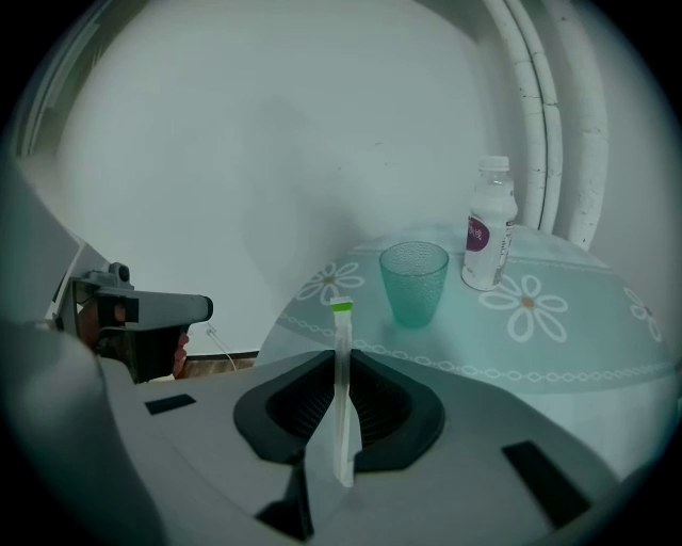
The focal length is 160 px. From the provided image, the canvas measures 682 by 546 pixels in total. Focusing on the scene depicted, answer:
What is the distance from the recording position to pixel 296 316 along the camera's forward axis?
28.7 cm

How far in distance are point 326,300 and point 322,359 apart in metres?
0.21

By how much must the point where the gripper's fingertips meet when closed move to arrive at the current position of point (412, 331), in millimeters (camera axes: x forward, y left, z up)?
(94, -103, -28)

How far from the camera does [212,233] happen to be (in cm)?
59.1

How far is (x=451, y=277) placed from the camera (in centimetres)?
25.9

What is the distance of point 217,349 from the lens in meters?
0.98

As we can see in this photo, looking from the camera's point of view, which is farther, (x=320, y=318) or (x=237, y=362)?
(x=237, y=362)

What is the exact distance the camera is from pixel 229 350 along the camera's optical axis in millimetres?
980

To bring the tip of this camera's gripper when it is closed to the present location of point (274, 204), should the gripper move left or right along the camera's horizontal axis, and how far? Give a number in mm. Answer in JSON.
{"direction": "left", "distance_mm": 250}

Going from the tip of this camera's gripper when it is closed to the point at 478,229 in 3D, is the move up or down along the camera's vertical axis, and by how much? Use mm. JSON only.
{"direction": "up", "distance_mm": 110}

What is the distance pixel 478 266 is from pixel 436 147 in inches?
22.02

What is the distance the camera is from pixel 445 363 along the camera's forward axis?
150mm

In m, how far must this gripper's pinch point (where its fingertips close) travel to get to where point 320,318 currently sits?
0.17

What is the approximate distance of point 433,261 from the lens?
0.559ft

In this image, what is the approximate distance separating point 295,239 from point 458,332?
609 millimetres

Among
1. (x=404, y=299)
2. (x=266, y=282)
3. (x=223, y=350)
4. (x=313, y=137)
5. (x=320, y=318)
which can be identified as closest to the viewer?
(x=404, y=299)

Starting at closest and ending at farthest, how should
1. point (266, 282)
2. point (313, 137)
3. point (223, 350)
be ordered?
point (313, 137) → point (266, 282) → point (223, 350)

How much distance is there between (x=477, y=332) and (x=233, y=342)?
4.171ft

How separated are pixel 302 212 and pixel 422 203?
0.48 m

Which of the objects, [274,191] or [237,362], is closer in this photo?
[274,191]

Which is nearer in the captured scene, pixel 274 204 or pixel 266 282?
pixel 274 204

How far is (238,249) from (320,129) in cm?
57.9

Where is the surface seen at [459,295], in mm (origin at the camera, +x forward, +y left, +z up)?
(221, -186, -39)

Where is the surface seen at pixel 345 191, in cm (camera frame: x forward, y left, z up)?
(55.4, -1.4, 29.4)

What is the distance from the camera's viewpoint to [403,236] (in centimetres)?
45.2

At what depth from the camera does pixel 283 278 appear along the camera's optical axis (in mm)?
720

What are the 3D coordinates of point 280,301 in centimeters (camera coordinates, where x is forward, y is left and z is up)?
(77.9, 31.0, -15.1)
